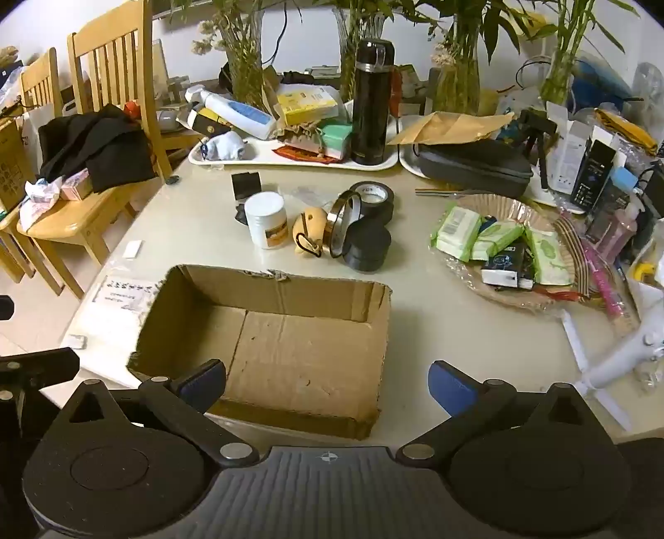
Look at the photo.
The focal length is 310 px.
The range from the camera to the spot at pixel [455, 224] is 394 mm.
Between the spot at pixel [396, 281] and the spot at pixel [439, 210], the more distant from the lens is the spot at pixel [439, 210].
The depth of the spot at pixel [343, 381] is 306 mm.
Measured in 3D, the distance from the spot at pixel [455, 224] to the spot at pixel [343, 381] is 256 mm.
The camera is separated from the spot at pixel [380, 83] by 415 mm.
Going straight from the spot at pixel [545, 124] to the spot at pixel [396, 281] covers 454 mm.
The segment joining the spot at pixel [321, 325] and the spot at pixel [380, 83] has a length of 387 mm.
